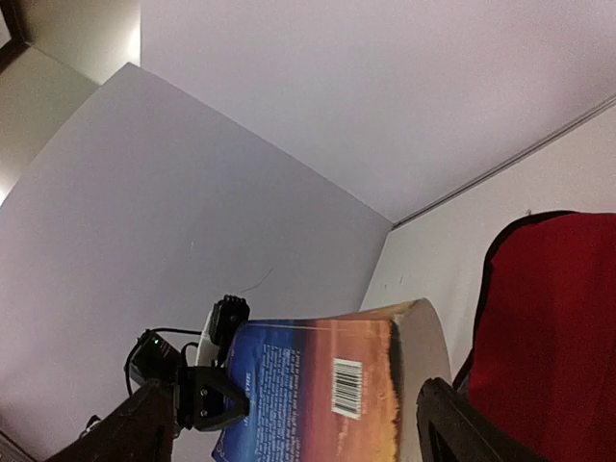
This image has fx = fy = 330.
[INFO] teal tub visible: No
[INFO] closest to lens, point (x=221, y=225) or the barcode: The barcode
